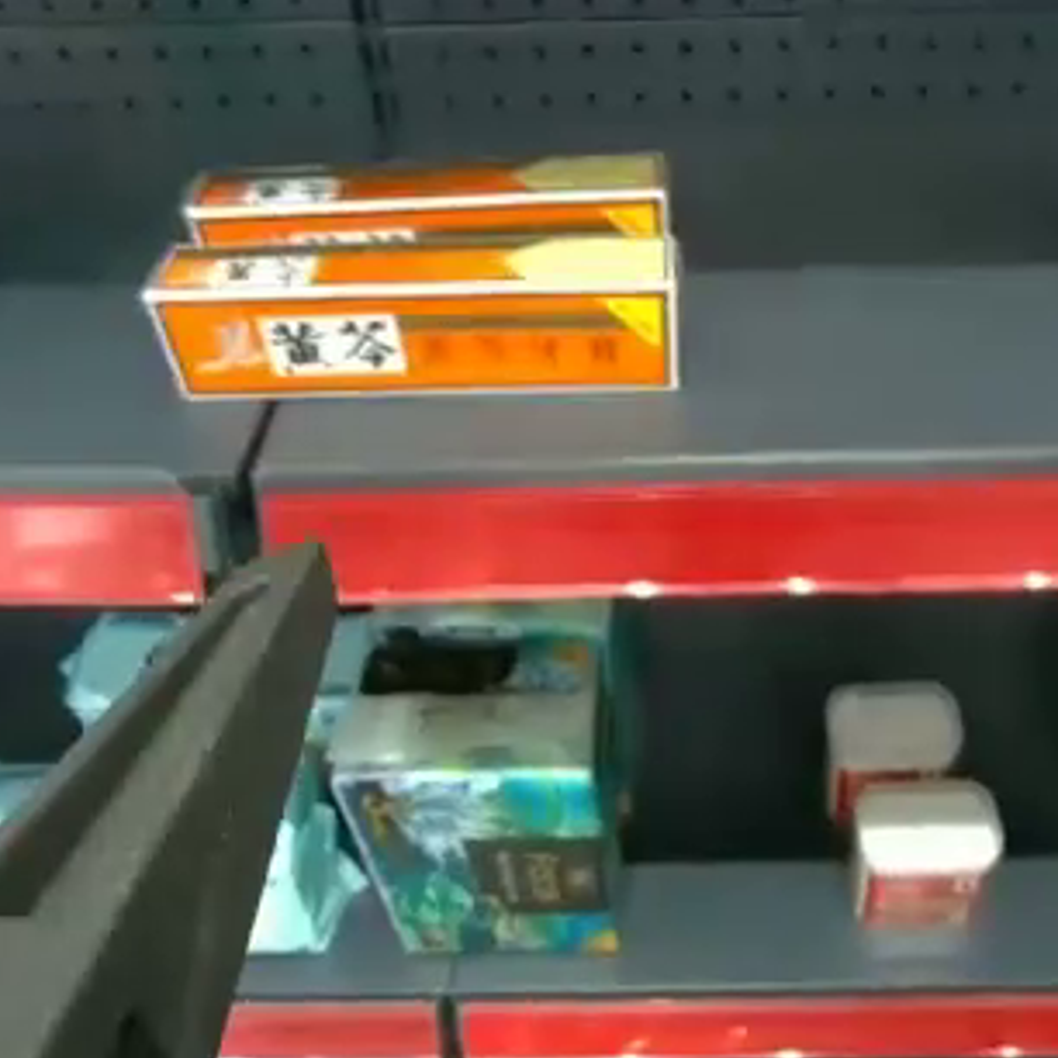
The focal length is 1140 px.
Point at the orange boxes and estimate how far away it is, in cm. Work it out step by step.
Position in the image: (416, 285)
Opposite edges: (157, 322), (676, 311)
Size in the image = √((676 - 157)² + (322 - 311)²) = 519 px
Real size ≈ 18.4 cm
Distance from the camera = focal length · real size / size in the image = 1140 · 18.4 / 519 = 40.4 cm
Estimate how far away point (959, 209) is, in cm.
53.1
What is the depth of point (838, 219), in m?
0.52
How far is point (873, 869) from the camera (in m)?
0.66
